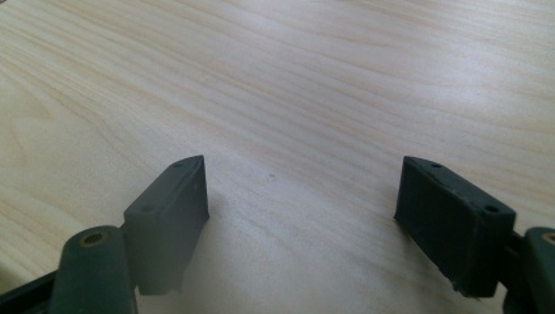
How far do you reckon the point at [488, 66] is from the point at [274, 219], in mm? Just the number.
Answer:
134
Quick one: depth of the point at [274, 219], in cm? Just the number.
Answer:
10.4
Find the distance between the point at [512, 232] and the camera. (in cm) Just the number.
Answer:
6.3
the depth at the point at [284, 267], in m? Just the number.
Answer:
0.096
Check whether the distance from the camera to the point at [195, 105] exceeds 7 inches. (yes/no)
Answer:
No.
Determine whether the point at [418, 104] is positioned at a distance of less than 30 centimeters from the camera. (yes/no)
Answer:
Yes.
